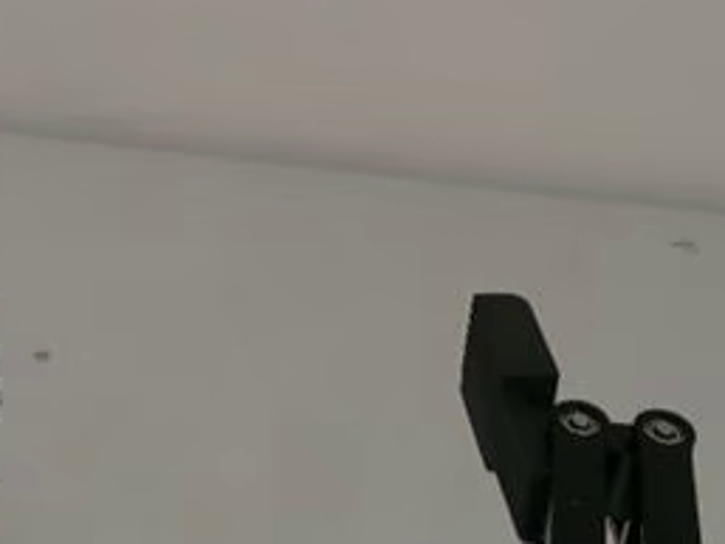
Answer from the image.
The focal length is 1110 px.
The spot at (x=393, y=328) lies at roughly 387 millimetres from the camera.
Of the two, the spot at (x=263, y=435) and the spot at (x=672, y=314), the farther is the spot at (x=672, y=314).
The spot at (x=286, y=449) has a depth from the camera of 336 millimetres.
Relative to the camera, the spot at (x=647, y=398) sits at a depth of 376 millimetres.
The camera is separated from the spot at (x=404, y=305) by 398 millimetres.
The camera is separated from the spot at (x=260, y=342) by 372 millimetres.
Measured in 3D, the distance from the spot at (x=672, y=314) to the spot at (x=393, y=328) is 102 millimetres.
